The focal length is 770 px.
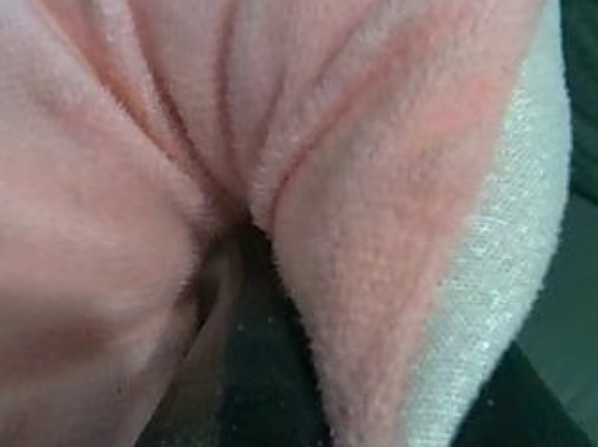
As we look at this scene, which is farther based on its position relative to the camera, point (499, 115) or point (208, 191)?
point (208, 191)

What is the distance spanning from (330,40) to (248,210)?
1.06 inches

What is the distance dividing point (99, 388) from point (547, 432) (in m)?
0.06

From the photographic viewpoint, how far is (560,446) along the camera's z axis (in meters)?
0.06

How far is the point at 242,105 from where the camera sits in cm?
8.6

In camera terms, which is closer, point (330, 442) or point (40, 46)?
point (330, 442)

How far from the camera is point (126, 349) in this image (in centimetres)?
9.8

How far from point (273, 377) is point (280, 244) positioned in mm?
17

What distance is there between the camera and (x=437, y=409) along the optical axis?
61mm

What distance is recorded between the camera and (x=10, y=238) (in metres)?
0.09

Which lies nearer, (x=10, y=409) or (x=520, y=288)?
(x=520, y=288)

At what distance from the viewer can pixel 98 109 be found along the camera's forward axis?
0.10 metres

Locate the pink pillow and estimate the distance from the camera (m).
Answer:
(40, 136), 0.097 m

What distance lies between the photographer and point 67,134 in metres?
0.10

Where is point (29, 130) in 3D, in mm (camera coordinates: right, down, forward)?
(-34, -12, 97)

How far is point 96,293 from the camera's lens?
0.10 metres

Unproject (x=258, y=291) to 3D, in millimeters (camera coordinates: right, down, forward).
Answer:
(-4, 7, 78)

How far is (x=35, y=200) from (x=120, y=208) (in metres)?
0.01
